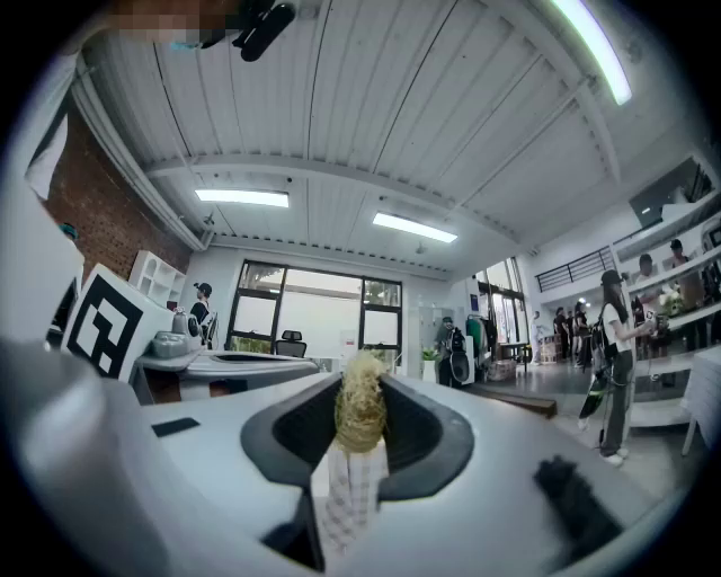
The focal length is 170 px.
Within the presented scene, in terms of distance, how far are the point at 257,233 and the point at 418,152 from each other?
3.009 metres

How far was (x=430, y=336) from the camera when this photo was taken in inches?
121.92

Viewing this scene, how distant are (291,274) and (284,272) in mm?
149

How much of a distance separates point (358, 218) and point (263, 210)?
151.2cm

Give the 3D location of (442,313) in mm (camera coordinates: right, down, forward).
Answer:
(1619, 490, 3309)

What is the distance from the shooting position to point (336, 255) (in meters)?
3.391

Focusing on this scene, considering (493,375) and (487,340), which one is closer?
(493,375)

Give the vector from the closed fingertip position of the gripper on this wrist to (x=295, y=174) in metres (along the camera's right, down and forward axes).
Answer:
(-0.720, -1.294, 1.428)

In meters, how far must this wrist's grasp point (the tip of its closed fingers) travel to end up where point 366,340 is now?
3.557

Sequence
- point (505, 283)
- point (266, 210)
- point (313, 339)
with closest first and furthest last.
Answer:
point (266, 210) < point (313, 339) < point (505, 283)

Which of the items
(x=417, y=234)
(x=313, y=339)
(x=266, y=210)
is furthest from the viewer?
(x=313, y=339)

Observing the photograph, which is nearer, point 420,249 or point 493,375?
point 420,249

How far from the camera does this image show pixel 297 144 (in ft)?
4.459

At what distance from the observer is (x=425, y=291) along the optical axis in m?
3.933

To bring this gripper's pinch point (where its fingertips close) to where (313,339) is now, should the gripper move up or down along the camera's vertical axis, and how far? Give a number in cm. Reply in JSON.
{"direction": "down", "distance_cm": 93.4}

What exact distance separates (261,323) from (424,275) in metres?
3.692

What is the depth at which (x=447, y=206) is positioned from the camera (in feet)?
6.293

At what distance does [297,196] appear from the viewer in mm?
2058

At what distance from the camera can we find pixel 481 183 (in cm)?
157.9

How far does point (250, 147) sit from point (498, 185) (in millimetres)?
2904

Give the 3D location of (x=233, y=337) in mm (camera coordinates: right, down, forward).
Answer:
(-2547, 928, 2787)

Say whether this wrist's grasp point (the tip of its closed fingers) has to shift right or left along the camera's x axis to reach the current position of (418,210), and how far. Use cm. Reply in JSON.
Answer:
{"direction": "right", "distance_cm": 78.3}

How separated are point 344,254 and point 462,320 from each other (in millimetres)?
3115

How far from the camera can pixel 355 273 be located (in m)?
3.741

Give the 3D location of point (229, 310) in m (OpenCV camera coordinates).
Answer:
(-2.601, 0.392, 2.769)

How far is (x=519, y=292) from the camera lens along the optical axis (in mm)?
5507
